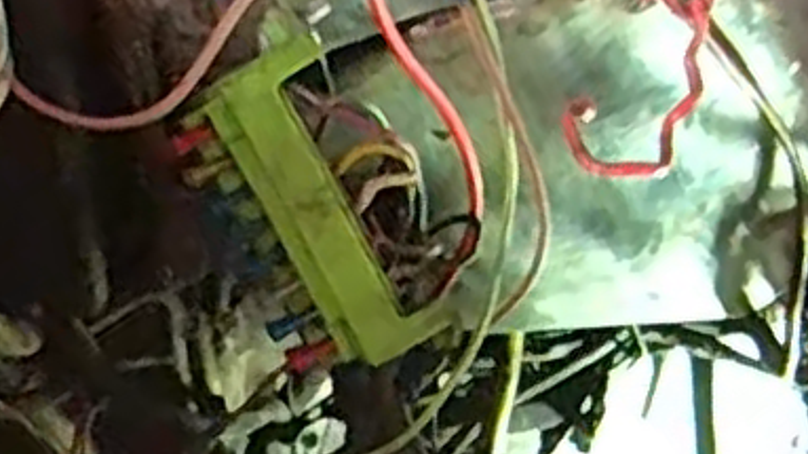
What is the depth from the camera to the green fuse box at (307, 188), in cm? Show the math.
Opposite edges: (233, 70), (383, 364)
Actual size parallel to the image plane ≈ 9.2 cm
Size in the image = √((383 - 233)² + (364 - 70)²) = 330 px
Focal length ≈ 1250 px
Distance from the camera = focal length · actual size / size in the image = 1250 · 9.2 / 330 = 34.8 cm
